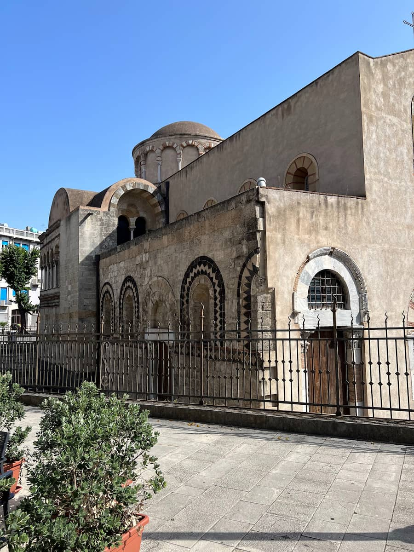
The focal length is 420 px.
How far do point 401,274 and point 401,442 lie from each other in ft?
20.7

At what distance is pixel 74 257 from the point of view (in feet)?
52.7

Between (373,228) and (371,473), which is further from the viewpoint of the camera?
(373,228)

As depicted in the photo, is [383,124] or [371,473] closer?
[371,473]

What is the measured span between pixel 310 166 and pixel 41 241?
15.2 metres

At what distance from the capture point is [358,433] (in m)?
5.35

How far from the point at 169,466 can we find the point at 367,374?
612cm

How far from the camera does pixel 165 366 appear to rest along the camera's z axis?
37.8 ft

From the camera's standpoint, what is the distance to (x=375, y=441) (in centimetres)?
522

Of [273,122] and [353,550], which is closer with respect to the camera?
[353,550]

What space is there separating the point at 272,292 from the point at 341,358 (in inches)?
109

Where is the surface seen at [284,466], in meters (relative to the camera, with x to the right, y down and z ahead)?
(0.80, 1.99, 4.39)

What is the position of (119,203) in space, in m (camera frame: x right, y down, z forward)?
(-3.55, -2.97, 17.12)

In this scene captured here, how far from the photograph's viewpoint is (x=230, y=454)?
189 inches

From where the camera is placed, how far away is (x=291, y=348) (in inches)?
320

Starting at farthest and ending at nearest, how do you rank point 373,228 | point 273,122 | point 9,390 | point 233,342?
point 273,122 > point 373,228 > point 233,342 > point 9,390

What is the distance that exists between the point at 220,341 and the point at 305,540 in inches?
153

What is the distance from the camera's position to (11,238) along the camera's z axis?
42812 mm

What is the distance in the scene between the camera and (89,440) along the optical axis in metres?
2.40

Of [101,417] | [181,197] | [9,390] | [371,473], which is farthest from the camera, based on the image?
[181,197]

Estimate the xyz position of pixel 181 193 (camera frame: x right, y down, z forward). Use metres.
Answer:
(-1.01, -3.31, 16.86)

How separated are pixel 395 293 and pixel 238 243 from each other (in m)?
4.50

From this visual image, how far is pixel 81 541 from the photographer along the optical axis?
6.89 feet
